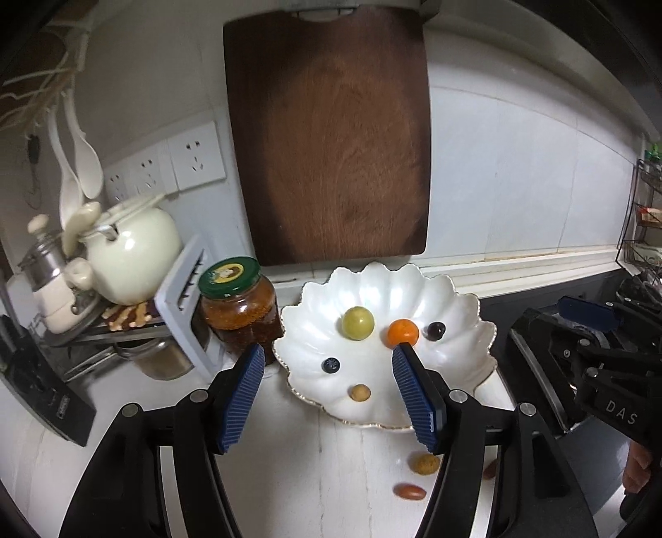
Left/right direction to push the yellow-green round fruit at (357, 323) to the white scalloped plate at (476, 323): right.
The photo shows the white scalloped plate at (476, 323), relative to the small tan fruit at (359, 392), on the right.
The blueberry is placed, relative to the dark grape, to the left in this shot.
